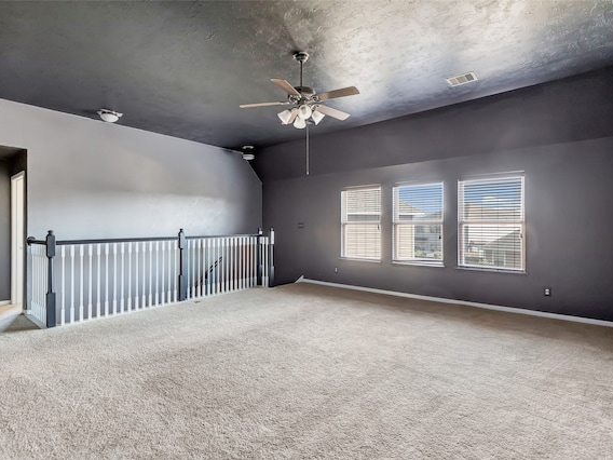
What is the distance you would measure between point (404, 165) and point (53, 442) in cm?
602

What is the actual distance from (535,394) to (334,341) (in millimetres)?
1865

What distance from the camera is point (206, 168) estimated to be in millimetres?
7381

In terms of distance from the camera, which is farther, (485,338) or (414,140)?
(414,140)

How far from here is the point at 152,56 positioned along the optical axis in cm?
351

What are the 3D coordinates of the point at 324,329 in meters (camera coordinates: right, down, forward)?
(0.22, 1.26, 4.33)

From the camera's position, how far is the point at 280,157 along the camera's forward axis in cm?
771

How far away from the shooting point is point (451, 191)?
5925mm

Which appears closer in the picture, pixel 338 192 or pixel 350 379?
pixel 350 379

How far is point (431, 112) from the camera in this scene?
545cm

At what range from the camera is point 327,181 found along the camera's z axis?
754 centimetres

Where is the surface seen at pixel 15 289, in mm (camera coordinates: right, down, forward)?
(-5064, 1041, 5753)

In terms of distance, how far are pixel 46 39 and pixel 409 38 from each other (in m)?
3.41

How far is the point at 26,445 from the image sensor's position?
78.1 inches

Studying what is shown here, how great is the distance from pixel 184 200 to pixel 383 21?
5.18 metres

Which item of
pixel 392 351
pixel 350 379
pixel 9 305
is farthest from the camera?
pixel 9 305

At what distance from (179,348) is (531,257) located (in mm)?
4984

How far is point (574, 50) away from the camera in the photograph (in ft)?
11.8

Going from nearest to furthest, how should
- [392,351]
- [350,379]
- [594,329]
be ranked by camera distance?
[350,379]
[392,351]
[594,329]

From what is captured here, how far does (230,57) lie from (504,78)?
10.7 feet

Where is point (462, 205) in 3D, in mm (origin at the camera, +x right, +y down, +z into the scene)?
(2597, -407, 5866)

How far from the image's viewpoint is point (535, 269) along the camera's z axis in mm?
5156
